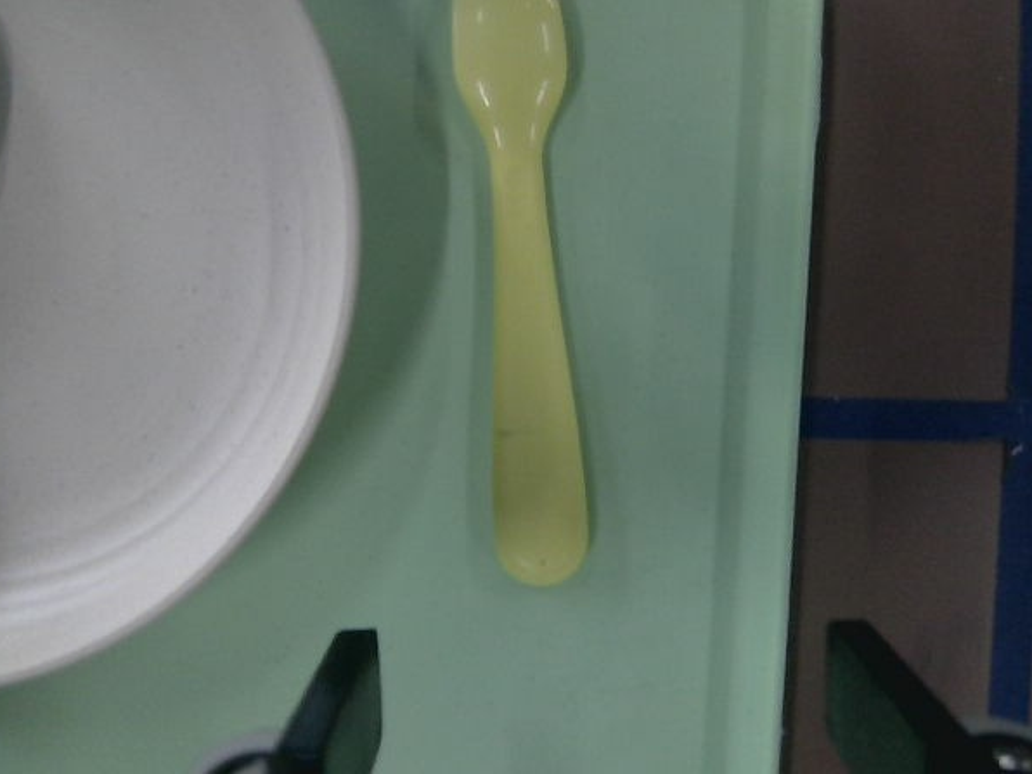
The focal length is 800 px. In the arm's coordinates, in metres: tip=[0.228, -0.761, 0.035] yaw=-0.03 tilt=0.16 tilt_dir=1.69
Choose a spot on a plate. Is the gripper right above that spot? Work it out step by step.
Plate: at (135, 290)
Spot straight below the gripper: (593, 609)
Gap right in the image ≈ -0.108 m
Gap up in the image ≈ 0.079 m
Image right, in the arm's axes = (cos(yaw), sin(yaw)) = (cos(-0.03), sin(-0.03)) = (1.000, -0.030)
Image up, in the arm's axes = (-sin(yaw), cos(yaw)) = (0.030, 1.000)
Move = gap right * image right + gap up * image up = -0.108 * (1.000, -0.030) + 0.079 * (0.030, 1.000) = (-0.106, 0.082) m
New position = tip + move = (0.228, -0.761) + (-0.106, 0.082) = (0.122, -0.679) m
Length of the move = sqrt((-0.106)^2 + 0.082^2) = 0.134 m
Lined up (within 0.02 m)? 0.134 >= 0.02, so no
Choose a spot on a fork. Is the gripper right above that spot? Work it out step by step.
Fork: at (530, 290)
Spot straight below the gripper: (593, 609)
Gap right in the image ≈ -0.013 m
Gap up in the image ≈ 0.076 m
Image right, in the arm's axes = (cos(yaw), sin(yaw)) = (cos(-0.03), sin(-0.03)) = (1.000, -0.030)
Image up, in the arm's axes = (-sin(yaw), cos(yaw)) = (0.030, 1.000)
Move = gap right * image right + gap up * image up = -0.013 * (1.000, -0.030) + 0.076 * (0.030, 1.000) = (-0.011, 0.076) m
New position = tip + move = (0.228, -0.761) + (-0.011, 0.076) = (0.217, -0.685) m
Length of the move = sqrt((-0.011)^2 + 0.076^2) = 0.077 m
Lined up (within 0.02 m)? 0.077 >= 0.02, so no
